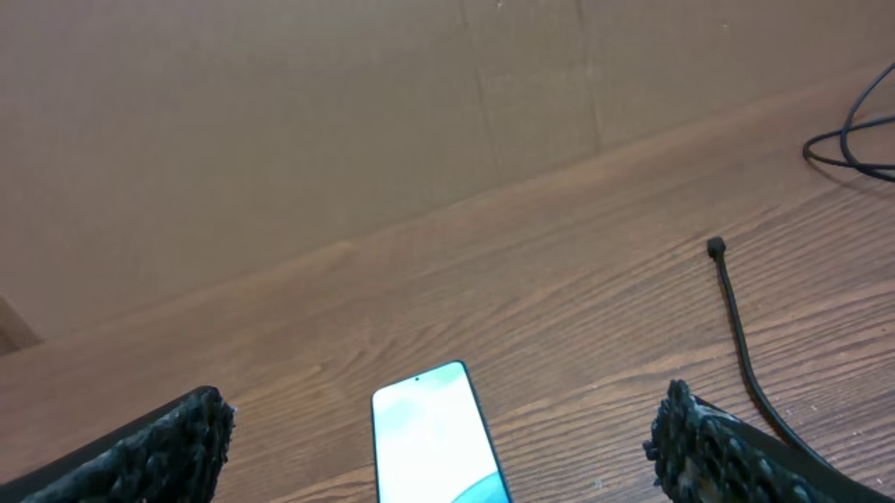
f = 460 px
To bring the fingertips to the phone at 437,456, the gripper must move 0.01 m left, 0.17 m down and 0.13 m forward.
